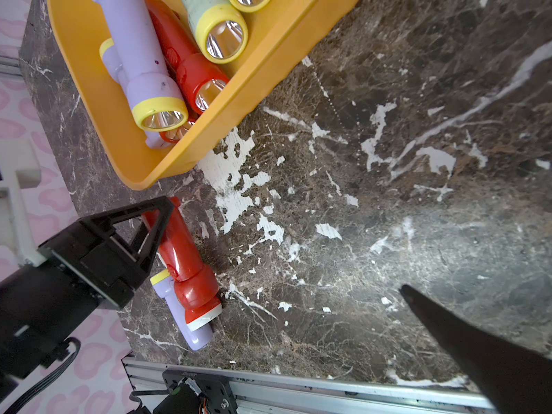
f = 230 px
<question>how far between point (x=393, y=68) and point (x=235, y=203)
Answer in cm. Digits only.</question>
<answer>19.5</answer>
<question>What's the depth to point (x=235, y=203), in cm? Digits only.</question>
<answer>27.1</answer>
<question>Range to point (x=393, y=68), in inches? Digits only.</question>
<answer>7.1</answer>
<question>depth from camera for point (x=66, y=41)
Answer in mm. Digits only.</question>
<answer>276</answer>
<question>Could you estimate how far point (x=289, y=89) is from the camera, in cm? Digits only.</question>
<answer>22.7</answer>
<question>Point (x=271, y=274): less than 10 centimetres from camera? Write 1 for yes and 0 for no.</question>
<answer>0</answer>
